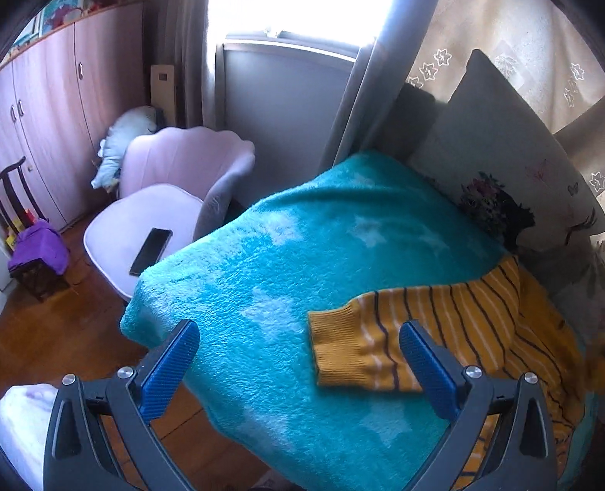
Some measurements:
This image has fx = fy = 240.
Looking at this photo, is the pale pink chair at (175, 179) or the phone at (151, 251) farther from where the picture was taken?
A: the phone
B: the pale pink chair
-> B
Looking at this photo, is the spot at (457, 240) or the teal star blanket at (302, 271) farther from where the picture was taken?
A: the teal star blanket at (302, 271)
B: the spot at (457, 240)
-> B
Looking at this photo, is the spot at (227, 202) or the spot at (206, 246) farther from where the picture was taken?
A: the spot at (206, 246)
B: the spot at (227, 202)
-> B
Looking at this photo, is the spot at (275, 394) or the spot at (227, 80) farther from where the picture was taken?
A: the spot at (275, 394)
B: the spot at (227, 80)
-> B
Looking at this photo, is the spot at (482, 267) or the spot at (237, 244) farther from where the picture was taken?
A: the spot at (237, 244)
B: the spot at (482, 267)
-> B
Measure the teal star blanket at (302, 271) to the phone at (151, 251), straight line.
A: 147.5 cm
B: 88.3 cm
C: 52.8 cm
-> C
